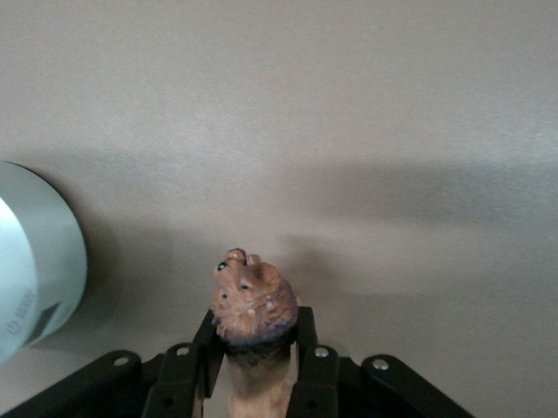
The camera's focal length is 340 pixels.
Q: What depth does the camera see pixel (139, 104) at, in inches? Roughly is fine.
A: 7 inches
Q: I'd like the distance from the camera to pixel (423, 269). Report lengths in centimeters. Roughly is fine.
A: 18 centimeters
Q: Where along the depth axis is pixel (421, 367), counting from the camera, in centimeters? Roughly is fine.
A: 19 centimeters
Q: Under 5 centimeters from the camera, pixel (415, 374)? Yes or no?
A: no
